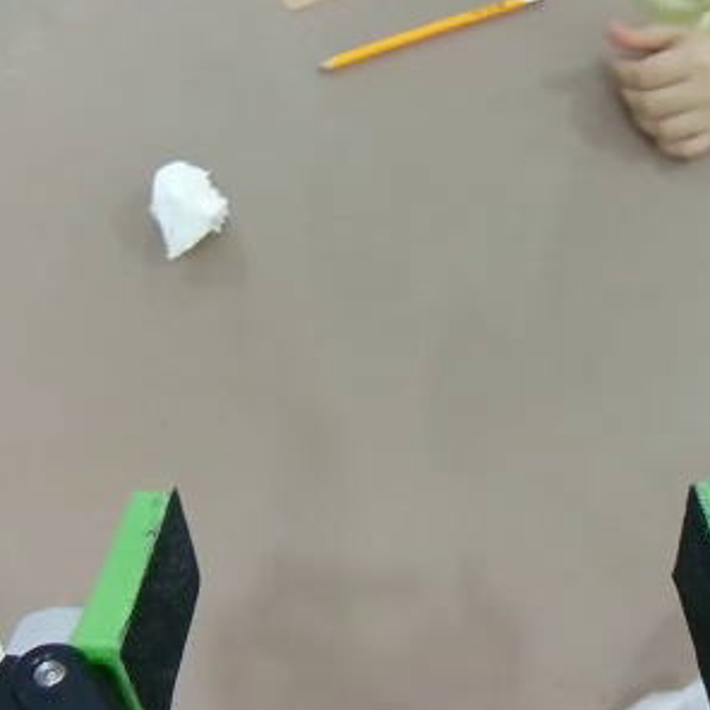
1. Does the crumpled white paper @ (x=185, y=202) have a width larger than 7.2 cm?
No
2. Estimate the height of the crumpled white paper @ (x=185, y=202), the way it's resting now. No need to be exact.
4 cm
